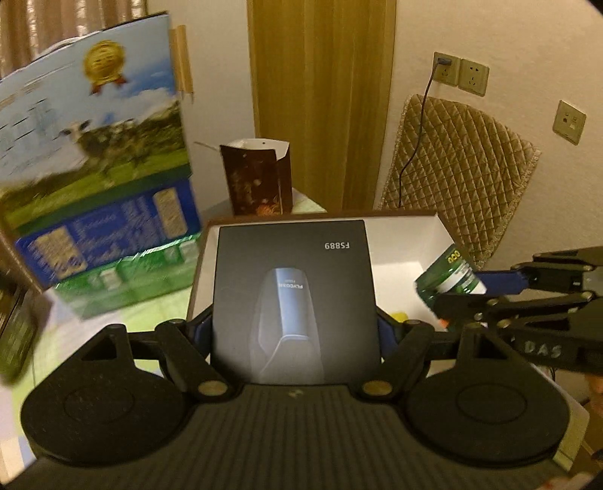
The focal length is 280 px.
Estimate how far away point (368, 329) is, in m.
0.110
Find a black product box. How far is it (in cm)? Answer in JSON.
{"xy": [296, 313], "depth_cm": 11.0}
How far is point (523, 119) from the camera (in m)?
0.494
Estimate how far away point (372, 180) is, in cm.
99.1
